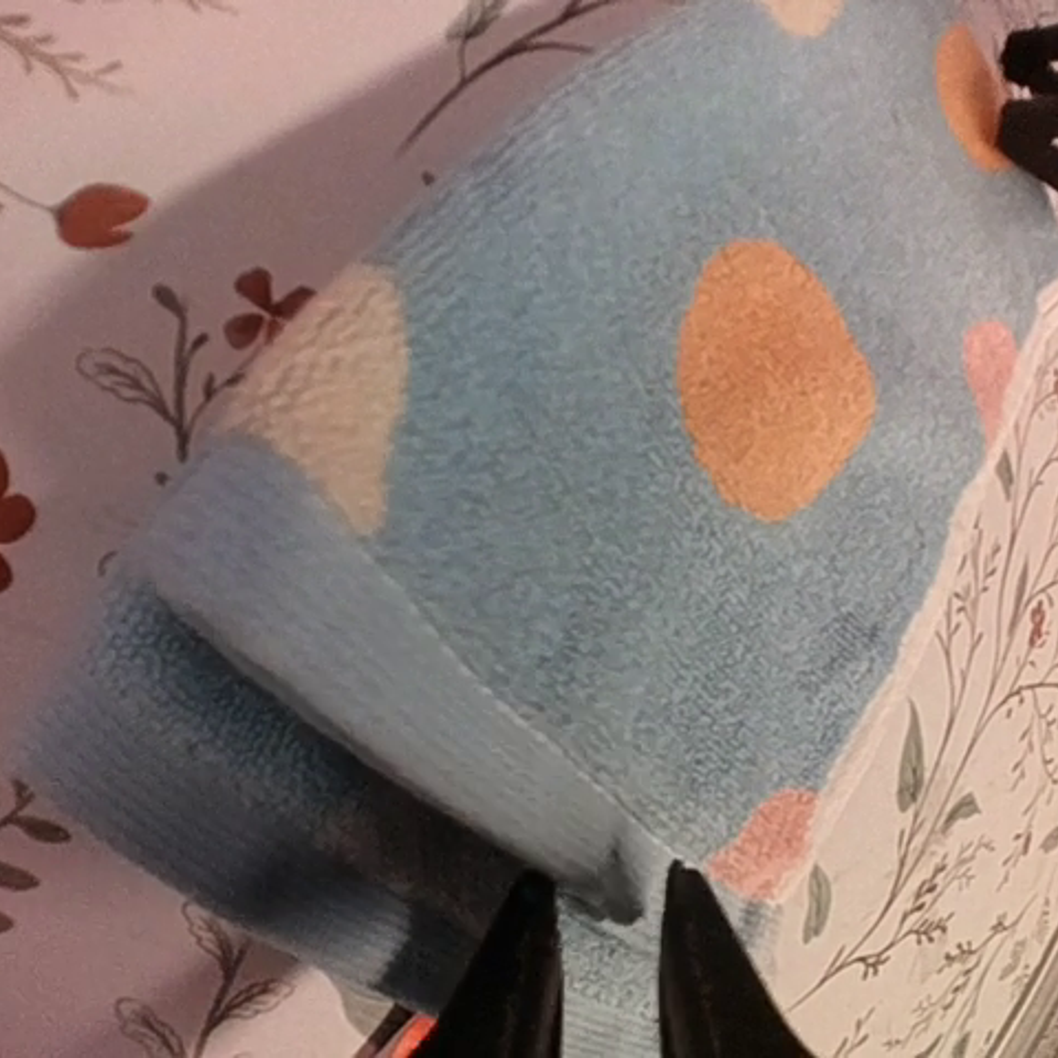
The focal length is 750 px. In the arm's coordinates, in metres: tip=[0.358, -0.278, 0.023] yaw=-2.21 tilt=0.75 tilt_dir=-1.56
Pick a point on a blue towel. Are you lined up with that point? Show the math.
Blue towel: at (543, 563)
Going straight down, the gripper lands at: (585, 881)
Offset right in the image ≈ -0.005 m
Offset up in the image ≈ 0.046 m
Image right, in the arm's axes = (cos(yaw), sin(yaw)) = (cos(-2.21), sin(-2.21)) = (-0.597, -0.803)
Image up, in the arm's axes = (-sin(yaw), cos(yaw)) = (0.803, -0.597)
Move = offset right × image right + offset up × image up = -0.005 × (-0.597, -0.803) + 0.046 × (0.803, -0.597) = (0.040, -0.023) m
Target = tip + move = (0.358, -0.278) + (0.040, -0.023) = (0.398, -0.301) m
Length of the move = √(0.040² + (-0.023)²) = 0.046 m
Lined up (within 0.02 m)? 0.046 ≥ 0.02, so no
